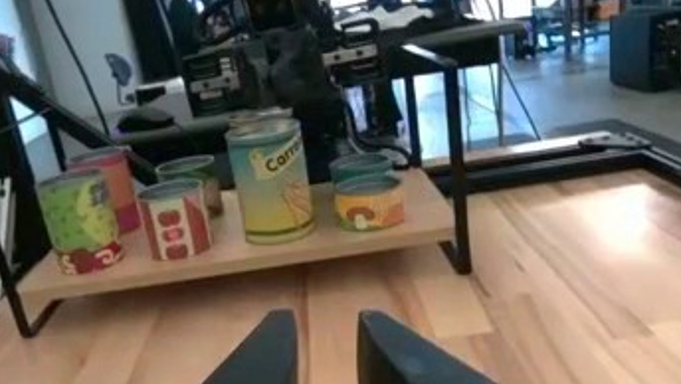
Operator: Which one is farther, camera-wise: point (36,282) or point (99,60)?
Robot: Point (99,60).
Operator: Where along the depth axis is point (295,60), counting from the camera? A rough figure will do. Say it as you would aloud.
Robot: Fifty-six centimetres.
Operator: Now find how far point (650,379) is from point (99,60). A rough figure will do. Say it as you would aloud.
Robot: Four hundred eighty-four centimetres.
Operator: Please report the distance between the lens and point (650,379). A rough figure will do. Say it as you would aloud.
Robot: Forty centimetres.
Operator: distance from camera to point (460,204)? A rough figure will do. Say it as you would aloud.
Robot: Fifty-six centimetres.
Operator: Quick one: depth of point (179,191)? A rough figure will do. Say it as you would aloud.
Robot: Fifty-eight centimetres.
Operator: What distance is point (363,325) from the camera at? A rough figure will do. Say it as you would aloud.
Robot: Ten centimetres.
